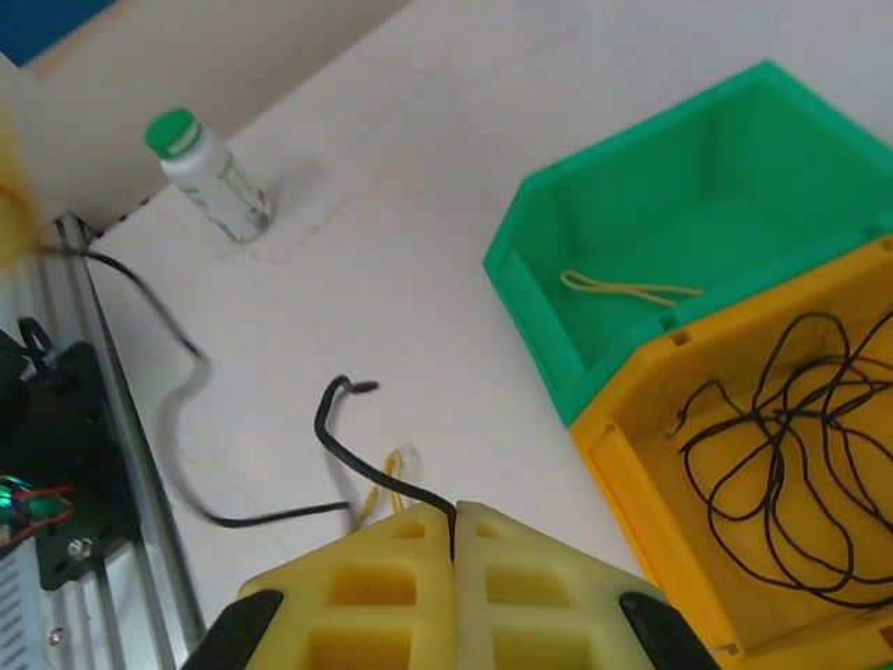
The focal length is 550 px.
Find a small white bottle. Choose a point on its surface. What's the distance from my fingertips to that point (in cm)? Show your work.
Where the fingertips would meet: pixel (451, 531), depth ≈ 9.4 cm
Small white bottle: pixel (200, 164), depth ≈ 40.3 cm
Forward = object depth − fingertip depth = 40.3 − 9.4 = 30.9 cm
Right of the fingertips ≈ -18.1 cm
Down from the fingertips ≈ -16.0 cm
Total distance = √(forward² + right² + down²) = √(30.9² + (-18.1)² + (-16.0)²) = 39.2 cm
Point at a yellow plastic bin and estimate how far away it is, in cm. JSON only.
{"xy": [758, 624], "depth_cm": 22.8}
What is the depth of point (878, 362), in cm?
25.8
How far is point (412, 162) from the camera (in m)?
0.455
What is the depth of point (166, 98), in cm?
57.6
